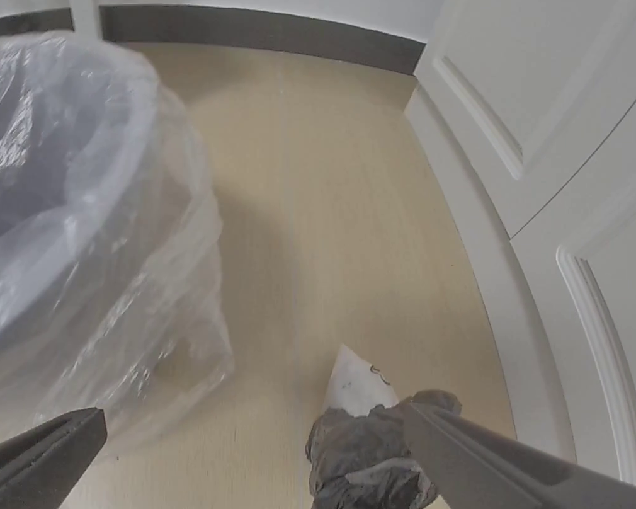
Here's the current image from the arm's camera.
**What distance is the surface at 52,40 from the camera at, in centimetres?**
around 12.7 centimetres

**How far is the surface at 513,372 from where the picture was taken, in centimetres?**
around 36.4 centimetres

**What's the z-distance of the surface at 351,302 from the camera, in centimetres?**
around 38.0 centimetres

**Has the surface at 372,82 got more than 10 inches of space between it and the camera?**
yes

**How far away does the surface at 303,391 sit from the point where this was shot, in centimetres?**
around 30.7 centimetres

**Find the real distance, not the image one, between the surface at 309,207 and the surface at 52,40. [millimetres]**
around 352 millimetres

